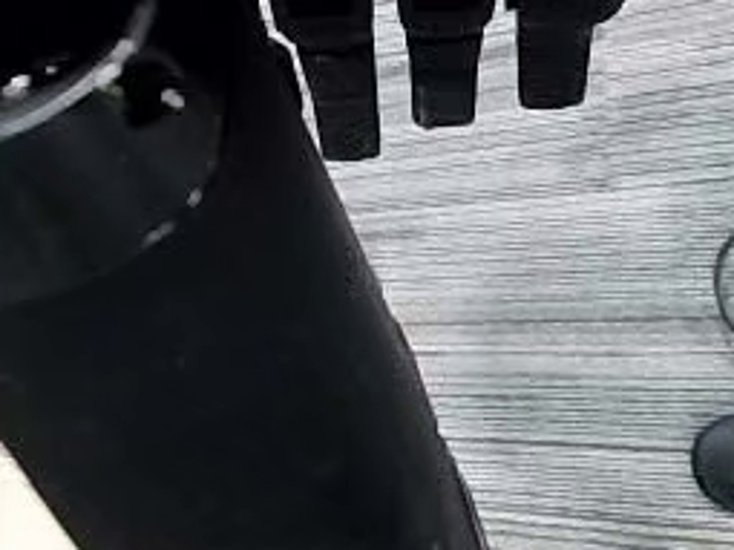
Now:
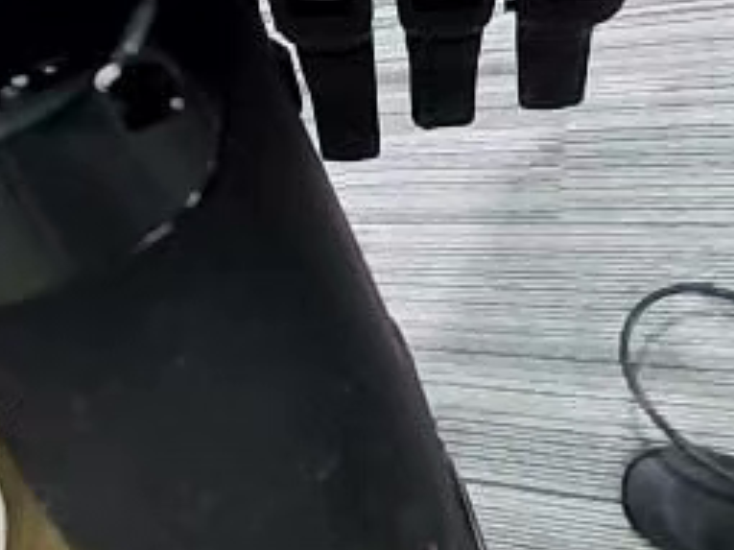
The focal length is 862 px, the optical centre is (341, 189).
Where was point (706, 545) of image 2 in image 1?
out of view
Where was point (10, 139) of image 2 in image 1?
on the gripper
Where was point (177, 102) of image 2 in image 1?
on the gripper
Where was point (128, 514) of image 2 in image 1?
on the gripper
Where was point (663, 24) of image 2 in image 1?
out of view
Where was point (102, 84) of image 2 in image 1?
on the gripper
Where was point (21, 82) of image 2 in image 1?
on the gripper
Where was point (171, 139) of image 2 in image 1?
on the gripper
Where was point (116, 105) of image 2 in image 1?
on the gripper
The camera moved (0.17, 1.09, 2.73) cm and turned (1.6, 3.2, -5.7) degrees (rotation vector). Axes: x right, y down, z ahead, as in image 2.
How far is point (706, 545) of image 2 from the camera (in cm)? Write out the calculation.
Same point in image 1: out of view, so can't triangulate
Depth ≈ 52.3 cm
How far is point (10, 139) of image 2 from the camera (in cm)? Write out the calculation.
Same point in image 1: it moves with the camera, so can't triangulate
Depth ≈ 6.0 cm
